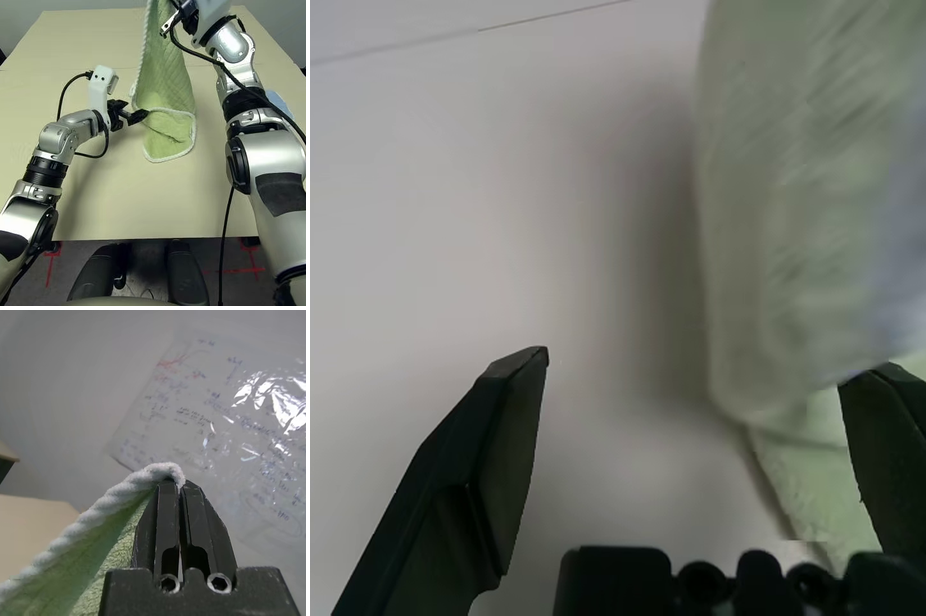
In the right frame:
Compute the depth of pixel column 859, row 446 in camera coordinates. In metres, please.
Approx. 0.101m
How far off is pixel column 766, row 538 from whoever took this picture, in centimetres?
Approx. 17.4cm
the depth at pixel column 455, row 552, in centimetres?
Approx. 7.6cm
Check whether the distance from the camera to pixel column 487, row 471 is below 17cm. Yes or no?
Yes
